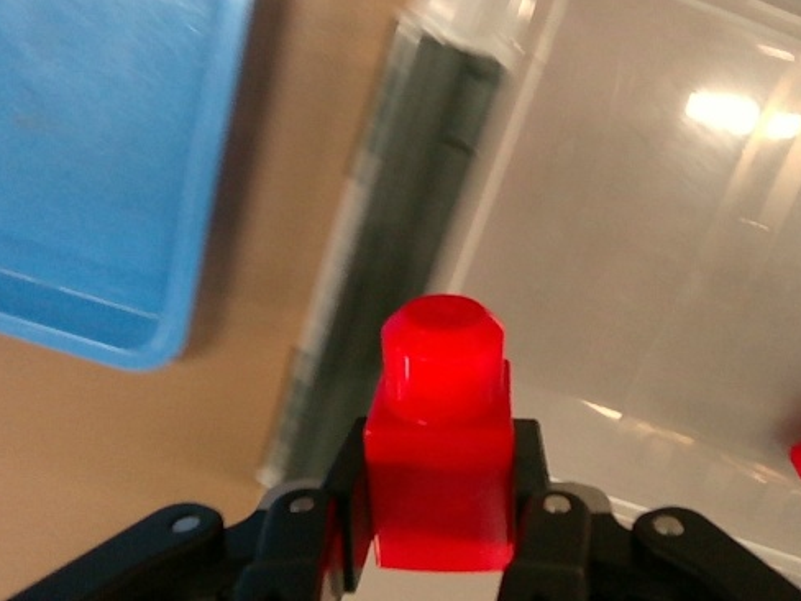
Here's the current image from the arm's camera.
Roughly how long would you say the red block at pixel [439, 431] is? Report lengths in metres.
Maybe 0.060m.
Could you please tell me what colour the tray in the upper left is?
Blue
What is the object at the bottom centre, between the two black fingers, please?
A toy building block
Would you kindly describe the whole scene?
A black gripper holds a red toy block over a tan surface. A blue tray sits in the upper left, and a clear plastic container with bright reflections fills much of the right side. A dark strip runs diagonally along the container's left side.
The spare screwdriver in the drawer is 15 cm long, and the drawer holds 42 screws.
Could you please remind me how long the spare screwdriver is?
15 cm
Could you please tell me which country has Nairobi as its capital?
Kenya
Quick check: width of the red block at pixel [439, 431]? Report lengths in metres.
Best guess: 0.031m.
